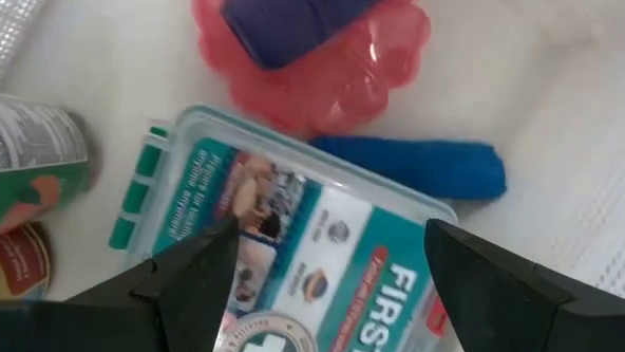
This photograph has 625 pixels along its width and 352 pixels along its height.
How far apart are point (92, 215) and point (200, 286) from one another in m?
0.153

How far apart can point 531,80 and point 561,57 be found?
2.1 cm

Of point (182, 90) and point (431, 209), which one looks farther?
point (182, 90)

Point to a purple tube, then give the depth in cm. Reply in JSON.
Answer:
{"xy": [294, 15], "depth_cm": 14.9}

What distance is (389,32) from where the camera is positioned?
0.185 m

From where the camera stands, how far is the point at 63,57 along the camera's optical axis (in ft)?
0.588

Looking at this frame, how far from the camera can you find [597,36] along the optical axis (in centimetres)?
19.2

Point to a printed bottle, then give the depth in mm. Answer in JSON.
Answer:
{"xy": [20, 163], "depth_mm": 141}

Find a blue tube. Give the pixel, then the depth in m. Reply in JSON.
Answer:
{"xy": [415, 168], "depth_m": 0.184}

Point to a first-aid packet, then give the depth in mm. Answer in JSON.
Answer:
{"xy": [294, 263], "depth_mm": 120}

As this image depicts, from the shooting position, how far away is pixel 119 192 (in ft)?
0.631

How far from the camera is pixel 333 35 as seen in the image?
16.4 centimetres

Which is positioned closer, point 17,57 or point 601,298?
point 601,298

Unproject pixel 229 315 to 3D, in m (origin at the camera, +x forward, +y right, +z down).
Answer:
(0.118, -0.029, 0.048)

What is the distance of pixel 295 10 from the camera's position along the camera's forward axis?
14.9cm

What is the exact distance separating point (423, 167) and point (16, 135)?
18.9 cm

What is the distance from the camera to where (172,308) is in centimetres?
6.4

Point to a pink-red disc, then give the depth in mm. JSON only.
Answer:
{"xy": [319, 62], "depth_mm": 173}

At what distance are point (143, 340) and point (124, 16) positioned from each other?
0.185m

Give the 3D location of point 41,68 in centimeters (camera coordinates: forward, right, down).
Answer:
(17.8, -14.5, -5.8)

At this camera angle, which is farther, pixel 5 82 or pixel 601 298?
pixel 5 82

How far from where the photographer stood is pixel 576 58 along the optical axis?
0.656 ft
